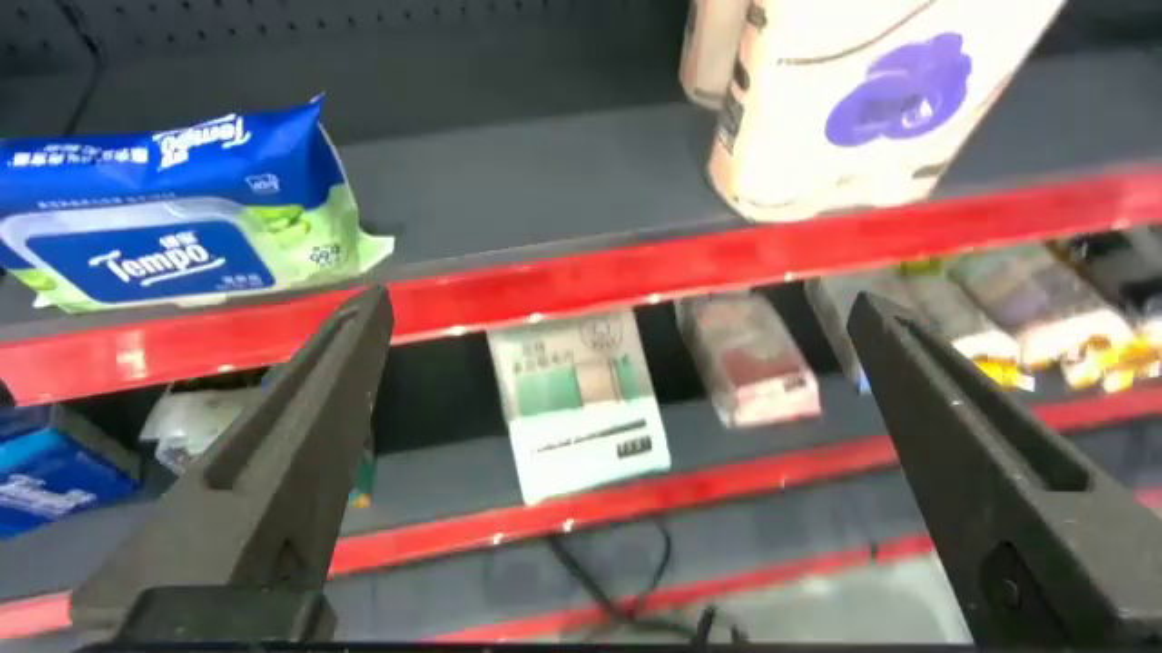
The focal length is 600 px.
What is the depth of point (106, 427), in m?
0.690
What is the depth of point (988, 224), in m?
0.411
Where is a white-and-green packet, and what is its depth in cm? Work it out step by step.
Pixel: (581, 399)
Opposite edges: (505, 418), (650, 385)
Apparent size = √((650 − 505)² + (418 − 385)²) = 149 px
Physical size ≈ 17.1 cm
Distance = focal length × physical size ÷ apparent size = 600 × 17.1 ÷ 149 = 68.9 cm
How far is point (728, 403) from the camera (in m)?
0.737
